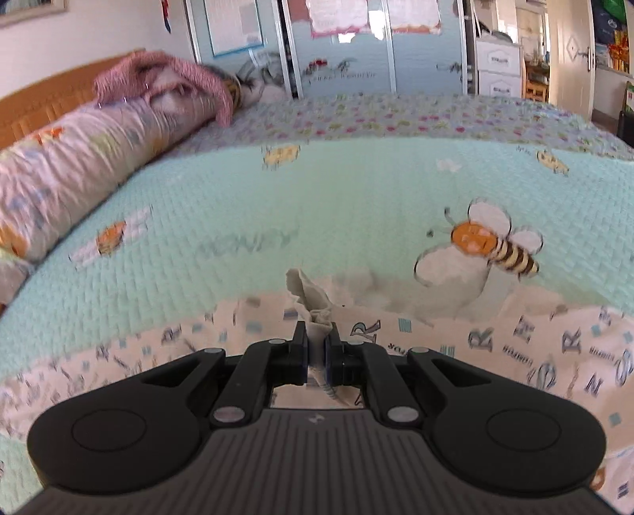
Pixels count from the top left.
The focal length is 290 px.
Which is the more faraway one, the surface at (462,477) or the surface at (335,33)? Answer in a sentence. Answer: Depth comparison of the surface at (462,477) and the surface at (335,33): the farther is the surface at (335,33).
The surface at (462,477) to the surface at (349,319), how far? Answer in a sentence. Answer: The vector from the surface at (462,477) to the surface at (349,319) has a length of 20 cm.
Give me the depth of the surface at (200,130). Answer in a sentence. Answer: The distance between the lens and the surface at (200,130) is 99 cm.
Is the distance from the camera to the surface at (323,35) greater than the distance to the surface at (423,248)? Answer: yes
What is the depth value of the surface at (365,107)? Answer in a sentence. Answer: The picture puts the surface at (365,107) at a depth of 89 cm.
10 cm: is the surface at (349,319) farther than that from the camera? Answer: yes
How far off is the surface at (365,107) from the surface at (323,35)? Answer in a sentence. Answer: Going straight from the surface at (323,35) to the surface at (365,107) covers 121 cm.
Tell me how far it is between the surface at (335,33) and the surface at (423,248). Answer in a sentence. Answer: Measured in 3D, the distance from the surface at (335,33) to the surface at (423,248) is 196 cm.
